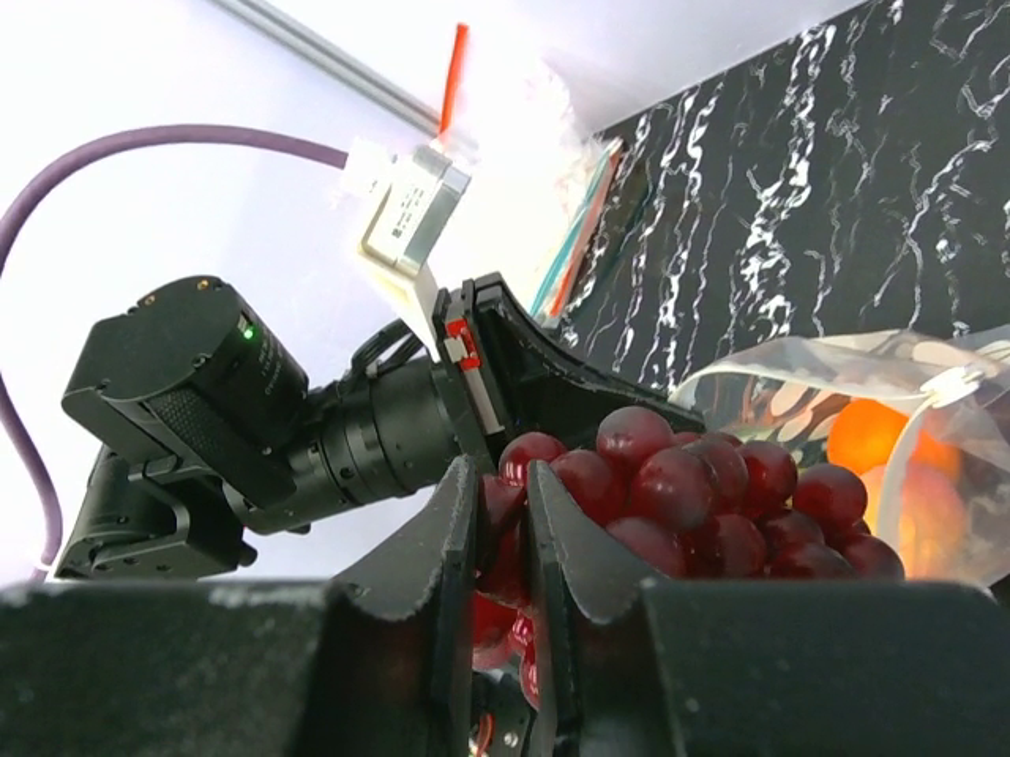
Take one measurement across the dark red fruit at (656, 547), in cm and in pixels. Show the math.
Actual span ≈ 1.8 cm
Endpoints: (619, 520), (685, 567)
Span in pixels = sqrt((685 - 619)^2 + (567 - 520)^2) = 81 px
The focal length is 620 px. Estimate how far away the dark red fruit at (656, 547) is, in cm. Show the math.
Distance = focal length * actual span / span in pixels = 620 * 1.8 / 81 = 13.8 cm
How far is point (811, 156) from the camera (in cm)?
58.3
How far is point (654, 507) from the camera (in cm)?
14.6
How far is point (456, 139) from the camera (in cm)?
92.2
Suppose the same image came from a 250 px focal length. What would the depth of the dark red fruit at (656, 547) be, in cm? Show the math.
Distance = focal length * actual span / span in pixels = 250 * 1.8 / 81 = 5.6 cm
